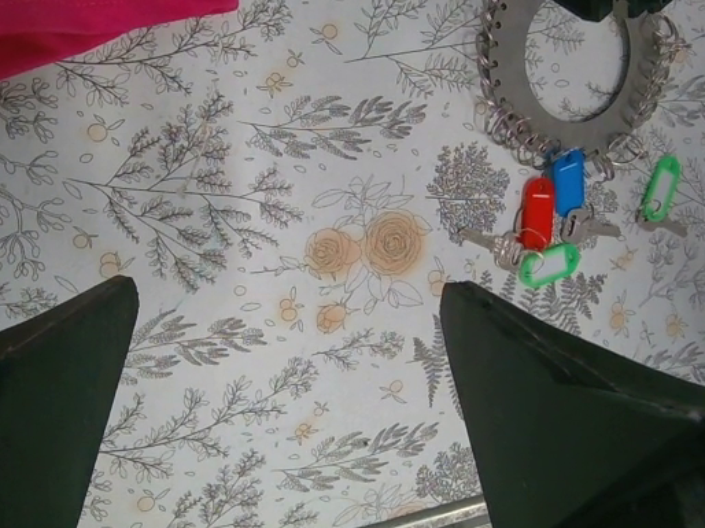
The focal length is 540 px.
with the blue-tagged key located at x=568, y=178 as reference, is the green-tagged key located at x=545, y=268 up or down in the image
down
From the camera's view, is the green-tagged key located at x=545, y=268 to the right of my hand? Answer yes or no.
Yes.
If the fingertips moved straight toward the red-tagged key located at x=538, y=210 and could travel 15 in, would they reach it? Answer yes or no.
Yes.
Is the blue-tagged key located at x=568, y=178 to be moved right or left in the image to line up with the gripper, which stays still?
left
